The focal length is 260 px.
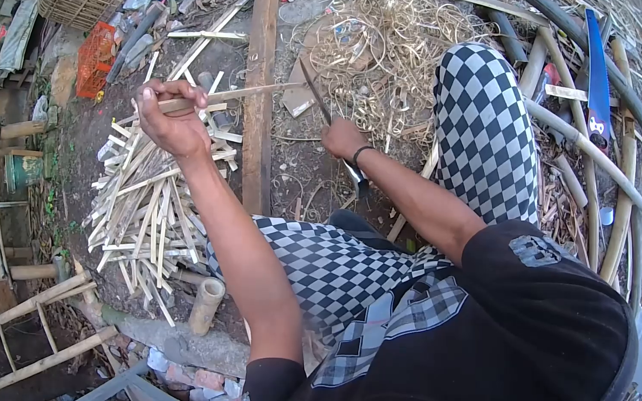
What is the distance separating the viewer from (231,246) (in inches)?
13.01

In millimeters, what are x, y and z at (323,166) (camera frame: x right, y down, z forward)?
(7, -93, 708)

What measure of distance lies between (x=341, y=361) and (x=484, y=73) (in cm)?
37.7

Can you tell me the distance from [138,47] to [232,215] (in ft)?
3.820

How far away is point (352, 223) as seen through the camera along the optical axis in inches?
26.65

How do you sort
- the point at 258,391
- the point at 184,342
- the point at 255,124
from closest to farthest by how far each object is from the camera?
the point at 258,391
the point at 255,124
the point at 184,342

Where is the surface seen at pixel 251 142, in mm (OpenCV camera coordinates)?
(-191, -161, 697)

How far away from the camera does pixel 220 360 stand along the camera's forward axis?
748mm

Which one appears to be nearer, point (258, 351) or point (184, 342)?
point (258, 351)

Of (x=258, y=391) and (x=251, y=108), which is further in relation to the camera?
(x=251, y=108)

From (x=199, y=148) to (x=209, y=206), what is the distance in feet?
0.247

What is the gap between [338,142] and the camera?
1.620 feet

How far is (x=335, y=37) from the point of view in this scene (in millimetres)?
636

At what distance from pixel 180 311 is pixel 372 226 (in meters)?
0.820

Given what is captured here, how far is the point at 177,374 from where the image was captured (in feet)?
2.703

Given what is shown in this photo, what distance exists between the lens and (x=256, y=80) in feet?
2.224

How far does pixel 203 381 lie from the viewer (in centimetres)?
77.6

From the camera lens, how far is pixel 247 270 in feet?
1.096

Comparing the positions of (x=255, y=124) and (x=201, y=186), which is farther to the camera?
(x=255, y=124)

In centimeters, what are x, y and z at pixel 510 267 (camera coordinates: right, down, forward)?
(18.8, 6.6, 20.4)

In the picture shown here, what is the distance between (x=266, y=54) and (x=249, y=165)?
1.097 ft

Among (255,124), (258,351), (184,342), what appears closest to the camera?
(258,351)

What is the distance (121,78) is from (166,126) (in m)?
1.199
